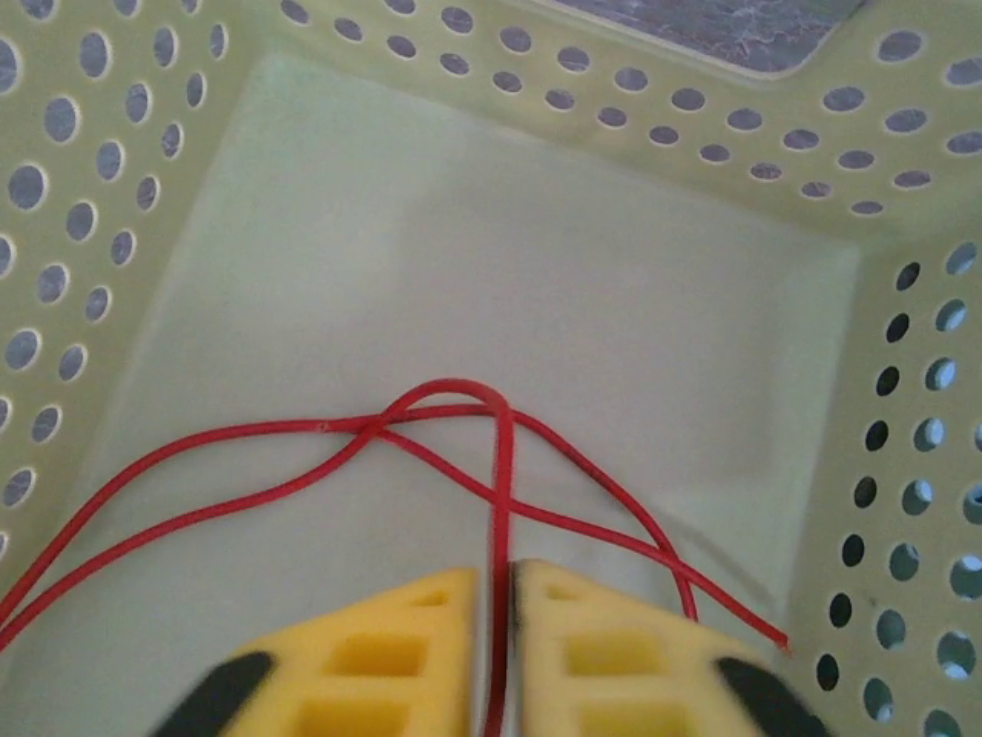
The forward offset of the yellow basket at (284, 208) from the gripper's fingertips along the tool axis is 10.1cm.
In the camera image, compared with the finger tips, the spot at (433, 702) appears lower.
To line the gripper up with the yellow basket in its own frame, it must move 3.9cm up.
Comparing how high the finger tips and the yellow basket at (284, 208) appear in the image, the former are lower.
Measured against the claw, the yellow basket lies left.
